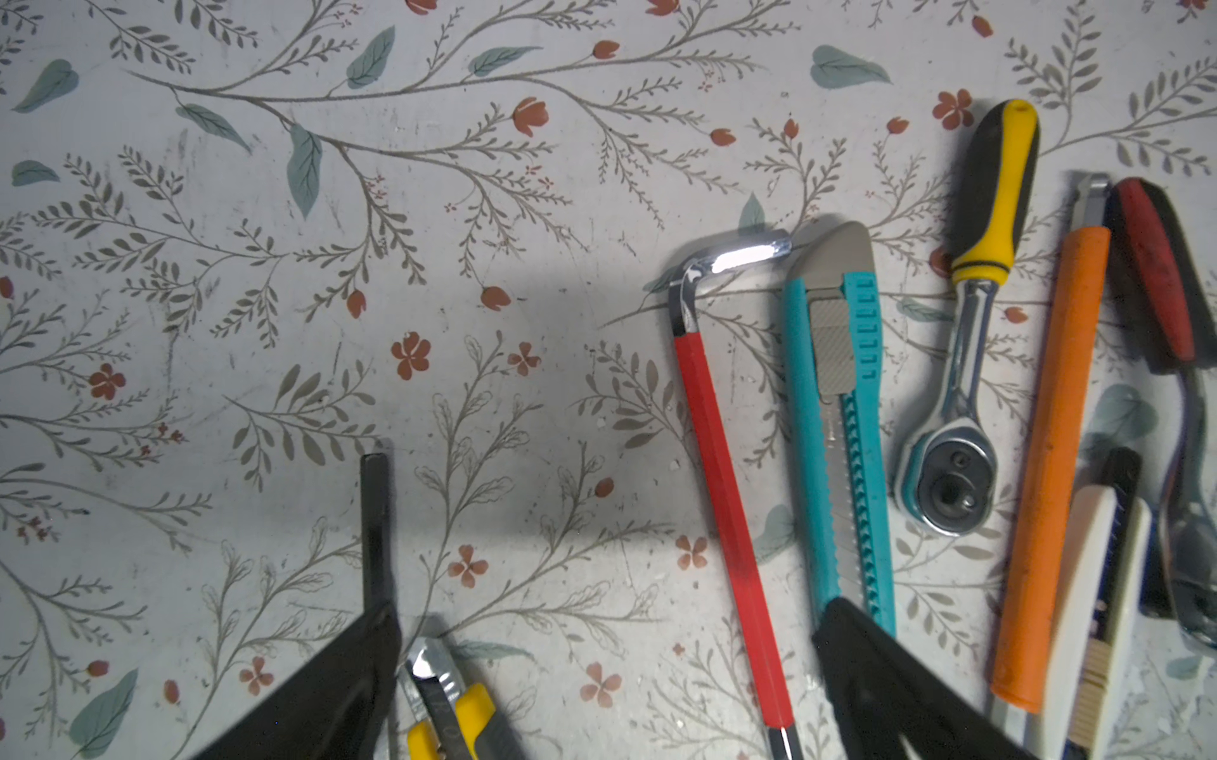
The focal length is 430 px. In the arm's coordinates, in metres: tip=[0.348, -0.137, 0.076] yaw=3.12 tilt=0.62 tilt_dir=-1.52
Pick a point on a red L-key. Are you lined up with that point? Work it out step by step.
Red L-key: at (717, 460)
Where the gripper would land if lowered vertically: (614, 557)
Offset right in the image ≈ 0.036 m
Offset up in the image ≈ 0.033 m
Image right, in the arm's axes = (cos(yaw), sin(yaw)) = (cos(3.12), sin(3.12)) = (-1.000, 0.022)
Image up, in the arm's axes = (-sin(yaw), cos(yaw)) = (-0.022, -1.000)
Move = offset right * image right + offset up * image up = 0.036 * (-1.000, 0.022) + 0.033 * (-0.022, -1.000) = (-0.037, -0.032) m
New position = tip + move = (0.348, -0.137) + (-0.037, -0.032) = (0.311, -0.169) m
Distance to move = sqrt((-0.037)^2 + (-0.032)^2) = 0.049 m
Lined up (within 0.02 m)? 0.049 >= 0.02, so no
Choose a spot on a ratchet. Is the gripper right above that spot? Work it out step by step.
Ratchet: at (968, 368)
Where the gripper would land if lowered vertically: (614, 557)
Offset right in the image ≈ 0.124 m
Offset up in the image ≈ 0.062 m
Image right, in the arm's axes = (cos(yaw), sin(yaw)) = (cos(3.12), sin(3.12)) = (-1.000, 0.022)
Image up, in the arm's axes = (-sin(yaw), cos(yaw)) = (-0.022, -1.000)
Move = offset right * image right + offset up * image up = 0.124 * (-1.000, 0.022) + 0.062 * (-0.022, -1.000) = (-0.125, -0.059) m
New position = tip + move = (0.348, -0.137) + (-0.125, -0.059) = (0.223, -0.196) m
Distance to move = sqrt((-0.125)^2 + (-0.059)^2) = 0.138 m
Lined up (within 0.02 m)? 0.138 >= 0.02, so no
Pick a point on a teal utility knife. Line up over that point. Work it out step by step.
Teal utility knife: at (844, 429)
Where the gripper would land if lowered vertically: (614, 557)
Offset right in the image ≈ 0.082 m
Offset up in the image ≈ 0.043 m
Image right, in the arm's axes = (cos(yaw), sin(yaw)) = (cos(3.12), sin(3.12)) = (-1.000, 0.022)
Image up, in the arm's axes = (-sin(yaw), cos(yaw)) = (-0.022, -1.000)
Move = offset right * image right + offset up * image up = 0.082 * (-1.000, 0.022) + 0.043 * (-0.022, -1.000) = (-0.083, -0.041) m
New position = tip + move = (0.348, -0.137) + (-0.083, -0.041) = (0.265, -0.178) m
Distance to move = sqrt((-0.083)^2 + (-0.041)^2) = 0.093 m
Lined up before the move (within 0.02 m)? 0.093 >= 0.02, so no
